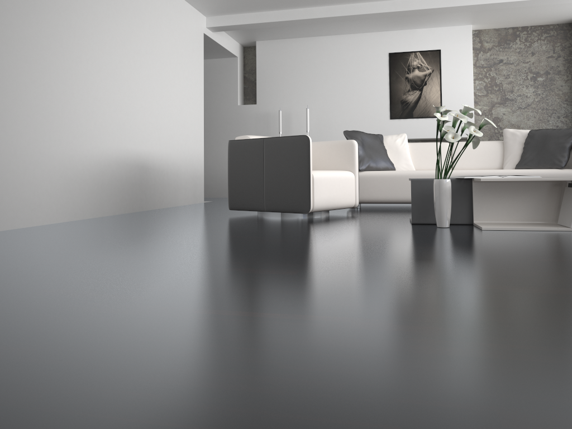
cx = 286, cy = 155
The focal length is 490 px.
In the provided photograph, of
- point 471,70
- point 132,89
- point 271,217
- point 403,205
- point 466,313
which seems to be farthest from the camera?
point 471,70

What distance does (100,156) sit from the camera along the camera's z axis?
429cm

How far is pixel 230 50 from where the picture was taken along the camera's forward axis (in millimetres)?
7591

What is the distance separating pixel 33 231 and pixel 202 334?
2547 millimetres

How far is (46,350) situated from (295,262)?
3.57 ft

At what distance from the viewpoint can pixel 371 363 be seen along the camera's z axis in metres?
0.89

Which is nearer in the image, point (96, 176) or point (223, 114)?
point (96, 176)

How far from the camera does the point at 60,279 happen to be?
1.66m

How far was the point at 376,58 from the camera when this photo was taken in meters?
7.42

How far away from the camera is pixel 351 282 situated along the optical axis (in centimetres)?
157

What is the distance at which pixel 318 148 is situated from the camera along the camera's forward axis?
4.58 metres

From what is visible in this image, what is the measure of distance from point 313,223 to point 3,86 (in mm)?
2290

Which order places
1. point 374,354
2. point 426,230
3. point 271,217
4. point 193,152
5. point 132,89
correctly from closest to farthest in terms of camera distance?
point 374,354, point 426,230, point 271,217, point 132,89, point 193,152

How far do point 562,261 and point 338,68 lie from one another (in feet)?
19.4

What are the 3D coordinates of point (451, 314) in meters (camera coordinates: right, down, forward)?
(0.41, 0.39, 1.21)

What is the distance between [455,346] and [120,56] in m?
4.30

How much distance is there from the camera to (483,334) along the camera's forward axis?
1050mm

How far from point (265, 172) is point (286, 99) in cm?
382

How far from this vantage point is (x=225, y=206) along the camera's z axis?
562 cm

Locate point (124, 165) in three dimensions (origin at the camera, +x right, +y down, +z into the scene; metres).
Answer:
(-1.52, 0.10, 4.65)

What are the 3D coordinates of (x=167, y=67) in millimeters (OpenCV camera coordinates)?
(-1333, -995, 5549)

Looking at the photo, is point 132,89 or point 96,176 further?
point 132,89

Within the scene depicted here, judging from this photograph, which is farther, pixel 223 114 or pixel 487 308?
pixel 223 114
